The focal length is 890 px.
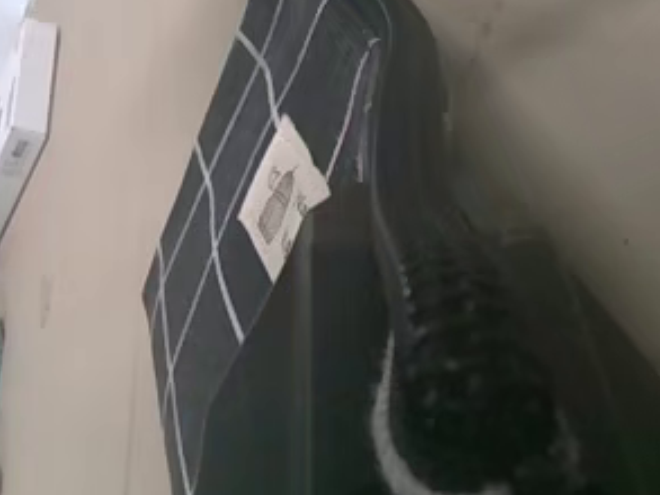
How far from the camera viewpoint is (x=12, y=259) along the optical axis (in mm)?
544

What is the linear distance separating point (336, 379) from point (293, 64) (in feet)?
0.348

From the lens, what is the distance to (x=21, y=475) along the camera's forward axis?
39.7 cm

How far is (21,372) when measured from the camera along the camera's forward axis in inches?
17.37

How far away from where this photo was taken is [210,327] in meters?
0.176

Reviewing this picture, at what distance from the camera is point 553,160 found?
0.394 feet

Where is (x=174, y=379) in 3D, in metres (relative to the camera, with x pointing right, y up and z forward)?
(-0.033, -0.028, 0.194)

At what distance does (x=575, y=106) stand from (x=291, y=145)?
0.174 feet

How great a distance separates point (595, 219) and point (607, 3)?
30mm

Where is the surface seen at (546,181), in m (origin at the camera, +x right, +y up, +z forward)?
(0.029, 0.009, 0.121)

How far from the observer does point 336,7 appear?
0.147m

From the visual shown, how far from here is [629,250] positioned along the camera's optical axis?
0.341 feet

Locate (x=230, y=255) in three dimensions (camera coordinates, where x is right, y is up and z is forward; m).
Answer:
(-0.019, -0.001, 0.171)

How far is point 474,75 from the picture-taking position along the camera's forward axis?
0.142 m

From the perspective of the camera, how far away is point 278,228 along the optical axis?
15.0 cm
